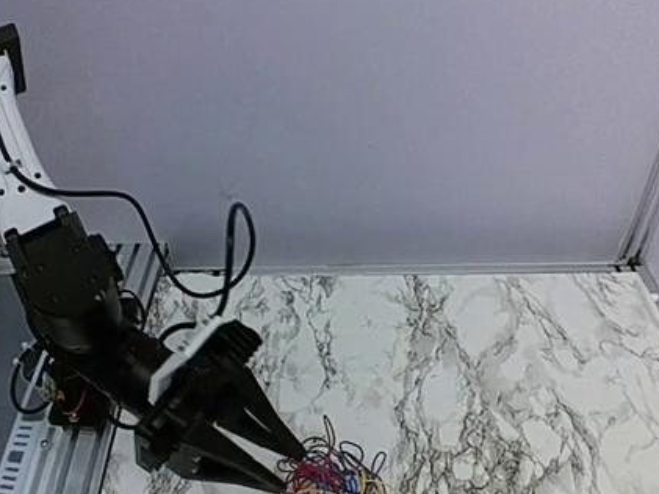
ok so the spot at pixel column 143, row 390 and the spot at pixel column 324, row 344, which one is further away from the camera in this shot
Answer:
The spot at pixel column 324, row 344
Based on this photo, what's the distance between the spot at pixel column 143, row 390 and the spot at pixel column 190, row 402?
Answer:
~3.7 centimetres
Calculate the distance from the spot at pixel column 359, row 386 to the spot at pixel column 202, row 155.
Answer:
~34.7 centimetres
